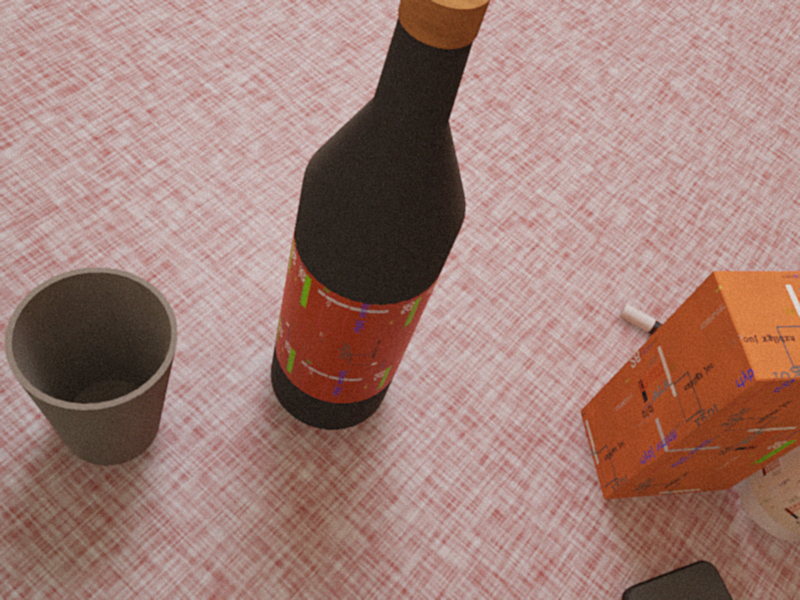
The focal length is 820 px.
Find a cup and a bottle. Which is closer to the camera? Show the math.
Cup: at (95, 359), depth ≈ 47.0 cm
Bottle: at (375, 225), depth ≈ 34.3 cm
Compare the depths: 34.3 < 47.0
Closer: bottle
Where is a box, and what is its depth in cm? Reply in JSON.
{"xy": [704, 392], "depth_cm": 41.7}
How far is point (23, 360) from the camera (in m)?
0.401
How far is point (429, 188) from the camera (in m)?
0.338
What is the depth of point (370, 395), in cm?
47.8
